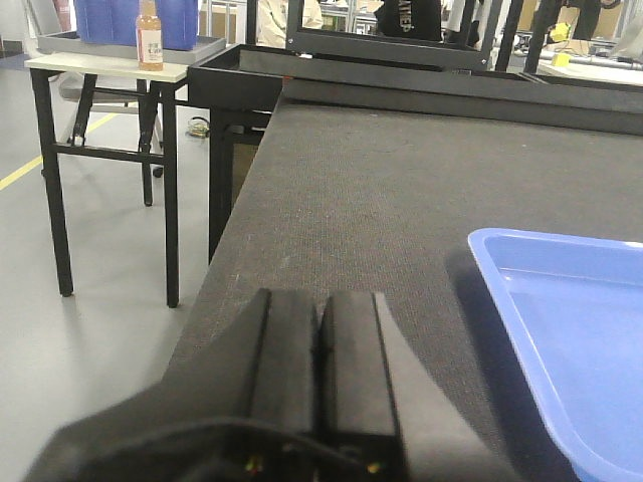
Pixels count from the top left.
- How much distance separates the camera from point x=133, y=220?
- 1.96 m
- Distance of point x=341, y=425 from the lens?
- 0.07 m
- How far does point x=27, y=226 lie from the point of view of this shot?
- 1.87 m
